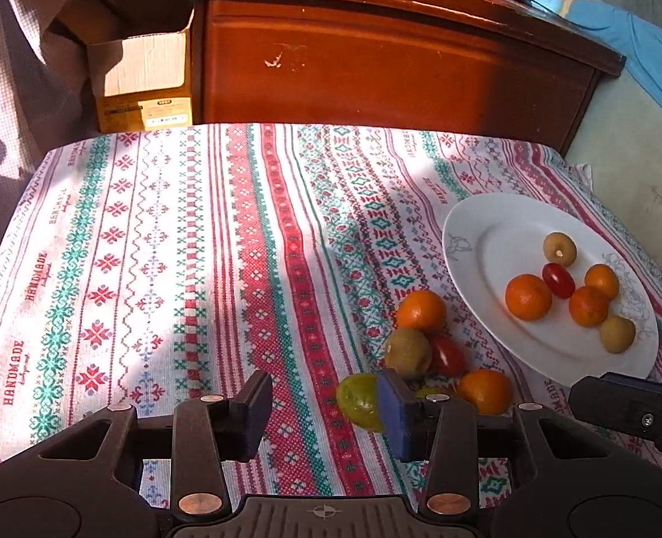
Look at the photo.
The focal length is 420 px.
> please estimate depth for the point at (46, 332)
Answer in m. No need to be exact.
0.20
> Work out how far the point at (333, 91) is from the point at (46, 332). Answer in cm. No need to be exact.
32
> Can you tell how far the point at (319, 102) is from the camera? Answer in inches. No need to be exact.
15
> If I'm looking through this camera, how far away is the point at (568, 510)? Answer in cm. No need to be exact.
5
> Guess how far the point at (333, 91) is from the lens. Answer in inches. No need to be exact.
15
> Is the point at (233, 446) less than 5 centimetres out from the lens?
No
